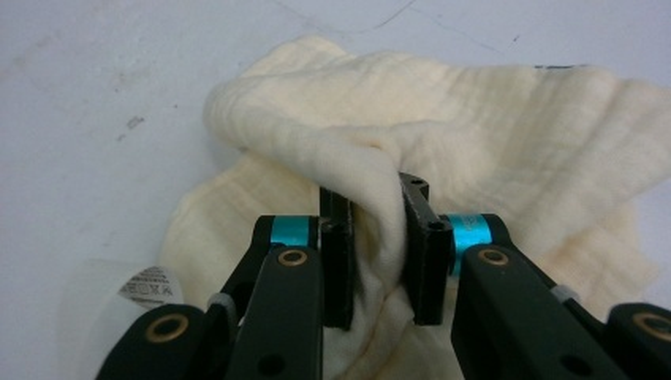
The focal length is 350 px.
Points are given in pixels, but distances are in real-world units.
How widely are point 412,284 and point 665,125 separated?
0.282 feet

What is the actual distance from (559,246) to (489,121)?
0.171ft

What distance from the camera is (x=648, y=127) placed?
0.097 metres

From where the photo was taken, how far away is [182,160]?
5.94 inches

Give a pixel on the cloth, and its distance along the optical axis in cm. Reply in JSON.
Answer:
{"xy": [443, 135], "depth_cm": 12.0}

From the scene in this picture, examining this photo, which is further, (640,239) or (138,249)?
(138,249)

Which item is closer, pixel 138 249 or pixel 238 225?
pixel 238 225

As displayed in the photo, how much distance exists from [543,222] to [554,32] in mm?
116

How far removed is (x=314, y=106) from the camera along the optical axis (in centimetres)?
13.1

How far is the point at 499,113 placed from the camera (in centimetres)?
12.6

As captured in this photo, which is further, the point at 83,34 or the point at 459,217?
the point at 83,34

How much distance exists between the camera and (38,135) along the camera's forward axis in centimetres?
16.8

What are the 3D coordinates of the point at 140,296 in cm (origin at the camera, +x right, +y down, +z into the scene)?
(-5.6, 3.1, 9.9)

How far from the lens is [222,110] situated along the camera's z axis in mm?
128

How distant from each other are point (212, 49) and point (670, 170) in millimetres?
190

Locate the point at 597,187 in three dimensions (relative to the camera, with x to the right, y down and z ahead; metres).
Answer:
(0.071, -0.001, 0.092)

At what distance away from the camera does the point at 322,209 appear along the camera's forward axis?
0.093 m

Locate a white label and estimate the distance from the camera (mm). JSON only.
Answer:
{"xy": [146, 287], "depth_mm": 99}

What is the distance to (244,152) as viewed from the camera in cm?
13.5
